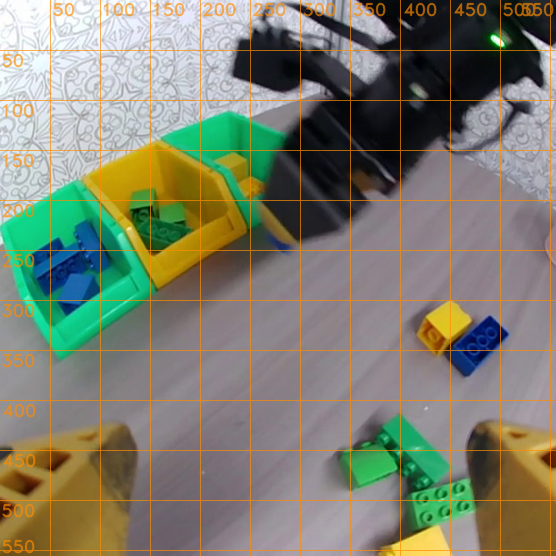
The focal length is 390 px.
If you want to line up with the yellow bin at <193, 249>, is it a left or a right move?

That's left.

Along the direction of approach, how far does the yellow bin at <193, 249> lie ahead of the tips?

About 28.7 cm along the axis.

